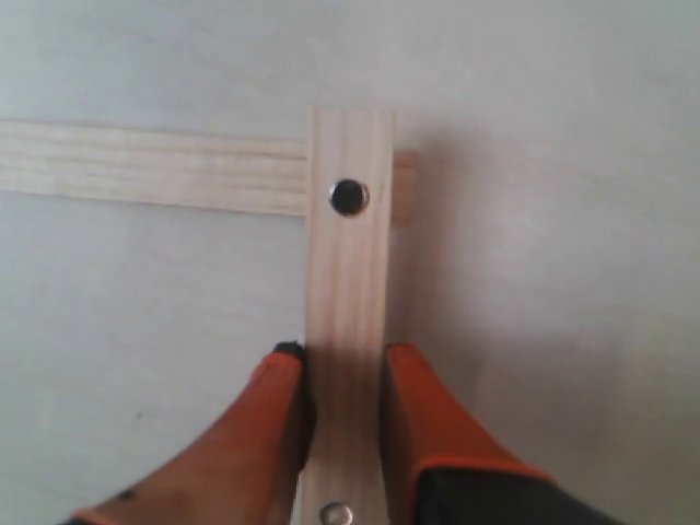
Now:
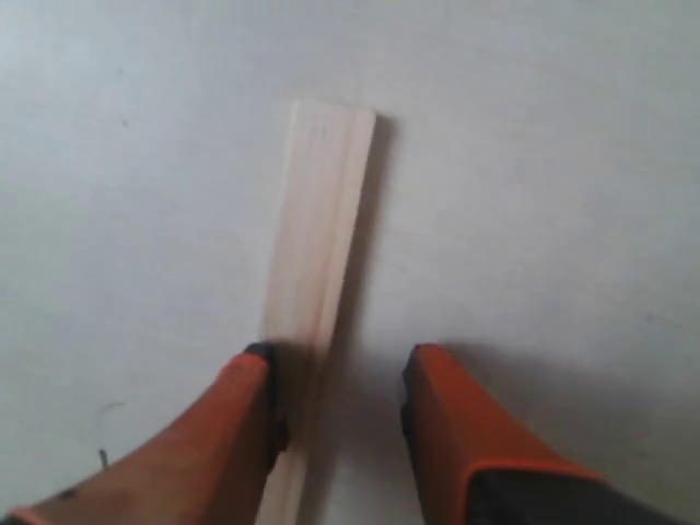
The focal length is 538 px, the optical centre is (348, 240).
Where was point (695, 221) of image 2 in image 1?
[46, 420]
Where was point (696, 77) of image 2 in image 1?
[17, 312]
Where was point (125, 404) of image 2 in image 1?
out of view
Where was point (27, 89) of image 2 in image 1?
out of view
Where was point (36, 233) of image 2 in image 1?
out of view
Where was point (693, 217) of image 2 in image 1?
[44, 417]
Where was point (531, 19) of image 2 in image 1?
out of view
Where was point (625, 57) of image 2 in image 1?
out of view
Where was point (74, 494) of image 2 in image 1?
on the gripper
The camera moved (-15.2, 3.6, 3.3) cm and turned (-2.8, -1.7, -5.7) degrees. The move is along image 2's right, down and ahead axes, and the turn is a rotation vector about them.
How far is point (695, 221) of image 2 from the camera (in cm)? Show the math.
Same point in image 1: (46, 420)
Lens distortion: small
Corrected for the turn = (46, 420) rotated by (2.8, 1.7, 5.7) degrees = (56, 360)
Shift in x = 56 - 695 = -639 px
Pixels from centre = 56 - 348 = -292 px
Depth = (focal length · move right - pixels from centre · move ahead) / shift = (538 · (-15.2) - (-292) · 3.3) / (-639) = (-8177.6 - (-963.6)) / (-639) = -7214 / (-639) = 11.3 cm
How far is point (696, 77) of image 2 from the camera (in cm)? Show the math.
Same point in image 1: (17, 312)
Lens distortion: small
Corrected for the turn = (17, 312) rotated by (2.8, 1.7, 5.7) degrees = (36, 253)
Shift in x = 36 - 696 = -660 px
Pixels from centre = 36 - 348 = -312 px
Depth = (focal length · move right - pixels from centre · move ahead) / shift = (538 · (-15.2) - (-312) · 3.3) / (-660) = (-8177.6 - (-1029.6)) / (-660) = -7148 / (-660) = 10.8 cm
